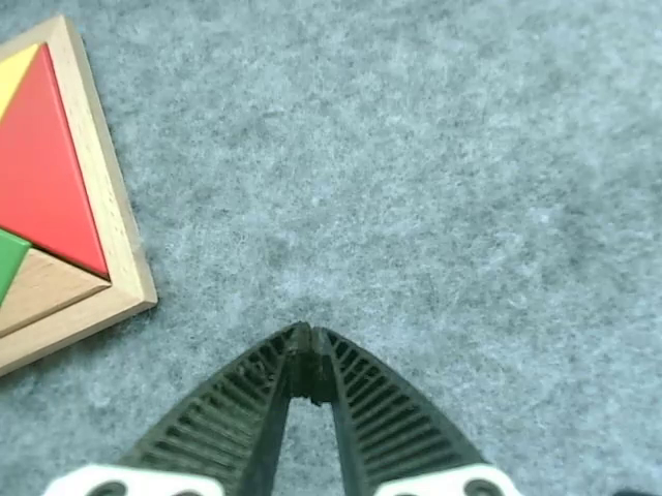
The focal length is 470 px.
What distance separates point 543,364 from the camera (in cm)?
13.0

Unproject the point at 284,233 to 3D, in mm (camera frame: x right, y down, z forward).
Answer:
(-19, -5, 150)

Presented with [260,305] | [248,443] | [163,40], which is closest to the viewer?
[248,443]

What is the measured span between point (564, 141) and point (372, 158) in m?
0.056

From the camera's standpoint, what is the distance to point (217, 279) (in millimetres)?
152

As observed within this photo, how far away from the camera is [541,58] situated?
0.144m

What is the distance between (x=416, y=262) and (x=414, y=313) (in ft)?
0.050

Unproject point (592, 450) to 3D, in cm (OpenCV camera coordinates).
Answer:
(6.6, 5.4, 12.5)

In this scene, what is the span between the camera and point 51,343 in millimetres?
148

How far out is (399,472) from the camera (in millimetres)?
79

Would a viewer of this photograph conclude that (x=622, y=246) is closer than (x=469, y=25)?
Yes

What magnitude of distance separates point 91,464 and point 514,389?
0.432ft

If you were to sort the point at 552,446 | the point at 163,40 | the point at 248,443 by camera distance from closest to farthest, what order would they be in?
the point at 248,443 < the point at 552,446 < the point at 163,40

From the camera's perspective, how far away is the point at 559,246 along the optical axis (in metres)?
0.133

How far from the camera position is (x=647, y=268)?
128 millimetres

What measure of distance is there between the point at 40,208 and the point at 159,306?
0.054m

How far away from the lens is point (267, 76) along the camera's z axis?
16.4 cm

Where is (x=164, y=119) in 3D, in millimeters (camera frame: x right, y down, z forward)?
(-64, -47, 168)

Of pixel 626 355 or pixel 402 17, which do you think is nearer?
pixel 626 355

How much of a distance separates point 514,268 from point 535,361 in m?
0.026

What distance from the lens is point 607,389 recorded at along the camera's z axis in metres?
0.127

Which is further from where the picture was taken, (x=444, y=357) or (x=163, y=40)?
(x=163, y=40)

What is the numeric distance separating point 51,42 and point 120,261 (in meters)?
0.092
